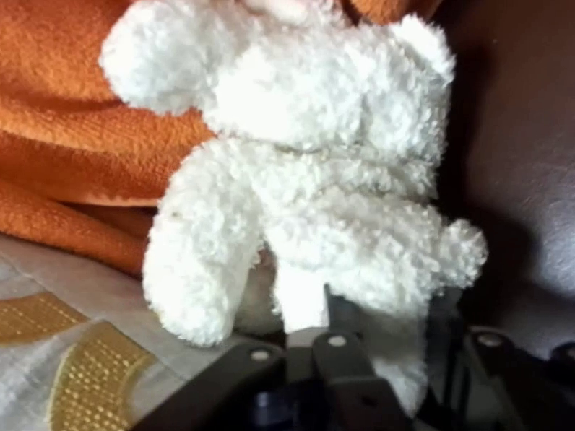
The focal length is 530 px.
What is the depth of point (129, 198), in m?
0.206
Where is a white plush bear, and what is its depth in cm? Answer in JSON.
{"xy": [315, 89], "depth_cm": 17.9}
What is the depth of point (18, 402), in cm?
14.1
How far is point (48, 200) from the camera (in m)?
0.199
